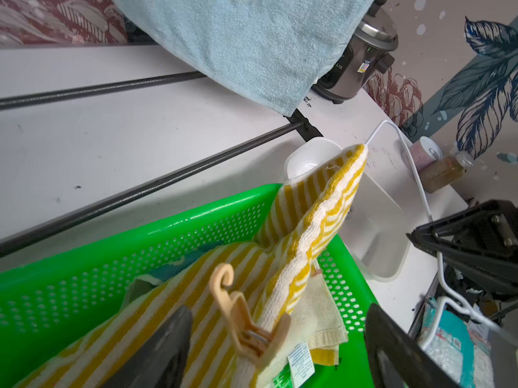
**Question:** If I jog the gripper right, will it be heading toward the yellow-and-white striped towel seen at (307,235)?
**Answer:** yes

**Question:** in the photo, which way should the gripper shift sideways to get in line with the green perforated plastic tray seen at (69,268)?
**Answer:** left

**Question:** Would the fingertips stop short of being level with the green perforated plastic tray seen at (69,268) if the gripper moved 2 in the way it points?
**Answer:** yes

